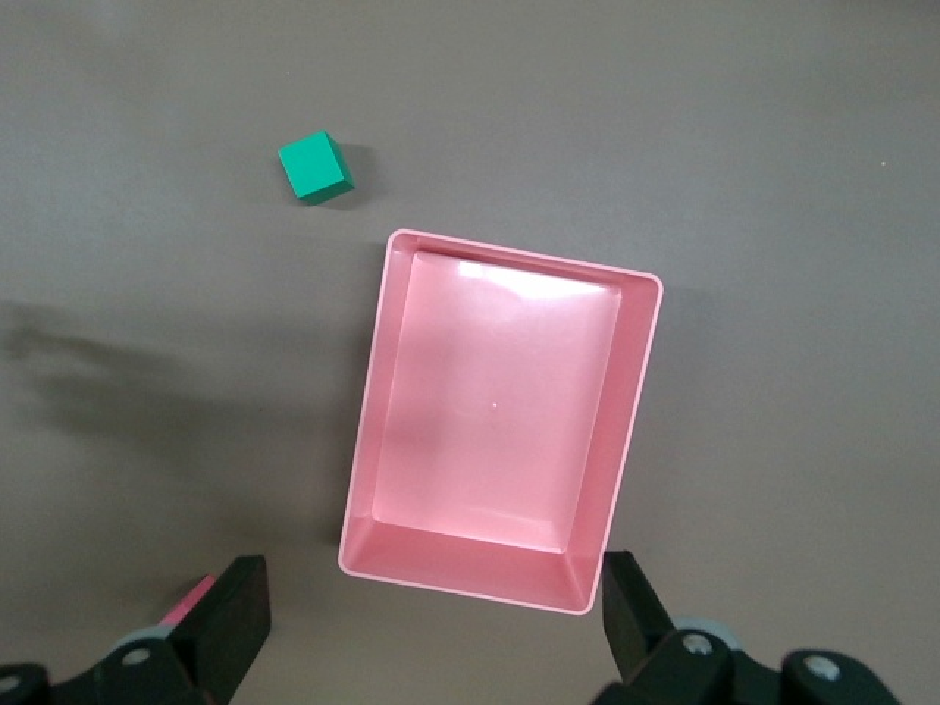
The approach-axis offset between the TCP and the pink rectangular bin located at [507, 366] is 44 cm.
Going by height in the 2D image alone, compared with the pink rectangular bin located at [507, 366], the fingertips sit lower.
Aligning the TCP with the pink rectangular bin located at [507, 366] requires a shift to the right.
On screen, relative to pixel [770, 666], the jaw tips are higher.
